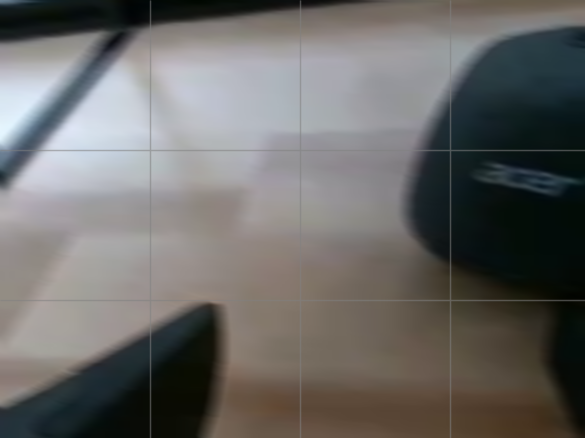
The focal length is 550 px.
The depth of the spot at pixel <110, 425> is 7 centimetres.
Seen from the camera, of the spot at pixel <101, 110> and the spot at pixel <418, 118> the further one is the spot at pixel <101, 110>.
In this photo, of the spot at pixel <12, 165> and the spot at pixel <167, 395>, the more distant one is the spot at pixel <12, 165>.
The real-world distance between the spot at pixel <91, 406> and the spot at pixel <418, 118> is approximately 15 centimetres.
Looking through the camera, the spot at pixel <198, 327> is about 9 centimetres away.
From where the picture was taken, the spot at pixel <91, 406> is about 7 centimetres away.
